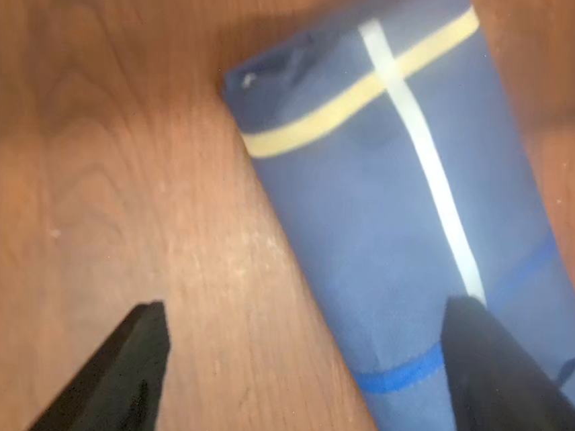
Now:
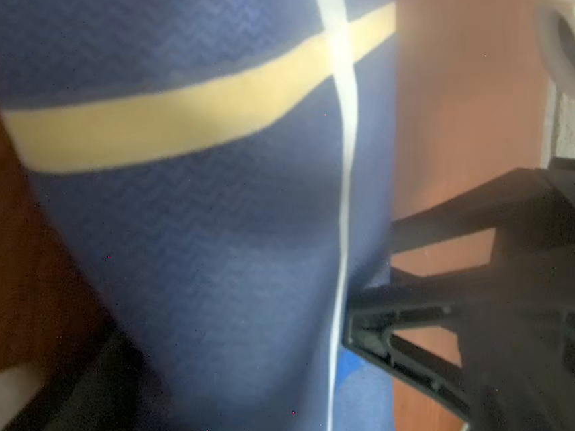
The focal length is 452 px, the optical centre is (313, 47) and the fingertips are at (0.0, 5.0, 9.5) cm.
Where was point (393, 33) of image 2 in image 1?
[471, 35]
